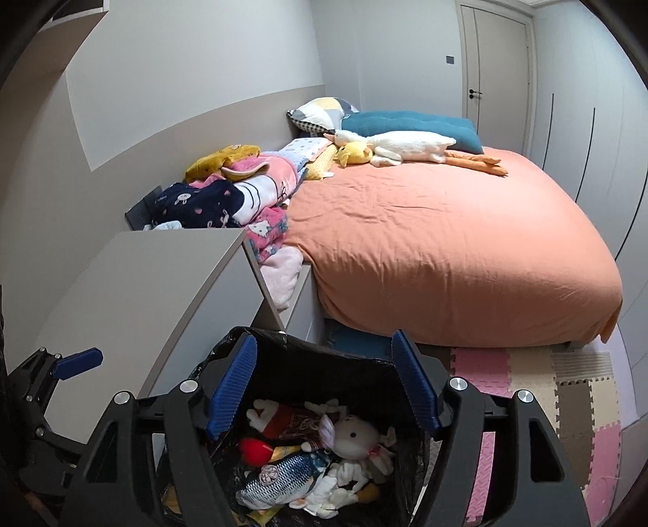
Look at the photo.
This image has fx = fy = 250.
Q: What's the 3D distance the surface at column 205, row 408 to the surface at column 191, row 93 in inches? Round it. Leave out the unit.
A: 44
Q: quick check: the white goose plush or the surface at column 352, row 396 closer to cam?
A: surface at column 352, row 396
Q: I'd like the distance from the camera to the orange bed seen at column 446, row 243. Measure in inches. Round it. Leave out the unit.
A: 31
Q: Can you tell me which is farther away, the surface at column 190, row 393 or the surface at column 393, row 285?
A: surface at column 393, row 285
